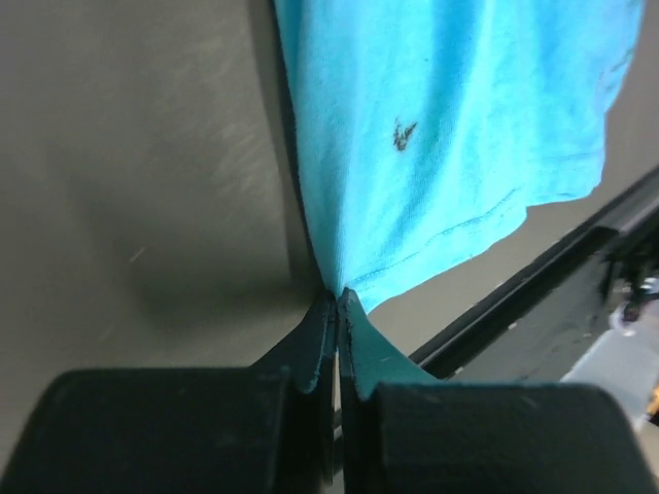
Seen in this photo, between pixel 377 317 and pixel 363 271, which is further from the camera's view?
pixel 377 317

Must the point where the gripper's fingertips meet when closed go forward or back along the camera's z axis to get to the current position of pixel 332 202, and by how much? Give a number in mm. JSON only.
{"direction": "back", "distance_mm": 22}

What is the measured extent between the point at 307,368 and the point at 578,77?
6.99 inches

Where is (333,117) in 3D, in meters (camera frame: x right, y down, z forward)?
(0.000, -0.038, 0.116)

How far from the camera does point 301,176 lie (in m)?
0.124

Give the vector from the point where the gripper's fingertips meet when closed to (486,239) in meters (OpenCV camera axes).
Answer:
(0.067, -0.023, 0.030)

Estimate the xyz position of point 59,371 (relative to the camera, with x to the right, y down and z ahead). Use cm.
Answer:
(-7.1, 3.2, 10.3)

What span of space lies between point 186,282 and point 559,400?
103 millimetres

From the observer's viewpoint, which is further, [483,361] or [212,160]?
[483,361]

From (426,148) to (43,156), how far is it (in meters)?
0.110

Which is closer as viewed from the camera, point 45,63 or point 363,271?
point 45,63

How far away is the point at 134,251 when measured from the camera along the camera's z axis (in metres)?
0.103

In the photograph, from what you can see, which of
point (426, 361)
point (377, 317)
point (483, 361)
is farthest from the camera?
point (483, 361)

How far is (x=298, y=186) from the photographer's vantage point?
126 mm

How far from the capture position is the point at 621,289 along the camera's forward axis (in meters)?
0.357

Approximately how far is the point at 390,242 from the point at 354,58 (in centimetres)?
6.4

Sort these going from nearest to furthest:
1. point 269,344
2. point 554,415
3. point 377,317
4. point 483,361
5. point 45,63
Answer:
point 554,415, point 45,63, point 269,344, point 377,317, point 483,361

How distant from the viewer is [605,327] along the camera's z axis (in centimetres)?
38.4

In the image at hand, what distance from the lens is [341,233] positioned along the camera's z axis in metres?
0.132

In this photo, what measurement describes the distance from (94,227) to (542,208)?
226mm

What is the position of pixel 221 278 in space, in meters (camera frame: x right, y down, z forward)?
(-0.034, 0.009, 0.122)

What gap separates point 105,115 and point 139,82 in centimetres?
1.1

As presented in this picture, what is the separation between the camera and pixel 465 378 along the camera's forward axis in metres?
0.034

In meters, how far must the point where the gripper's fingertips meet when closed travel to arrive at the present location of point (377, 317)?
0.032

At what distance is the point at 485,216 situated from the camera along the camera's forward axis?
172 mm

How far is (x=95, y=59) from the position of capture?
0.277ft

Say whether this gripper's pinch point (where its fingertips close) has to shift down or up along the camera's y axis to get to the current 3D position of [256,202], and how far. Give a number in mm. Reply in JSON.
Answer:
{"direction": "up", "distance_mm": 33}
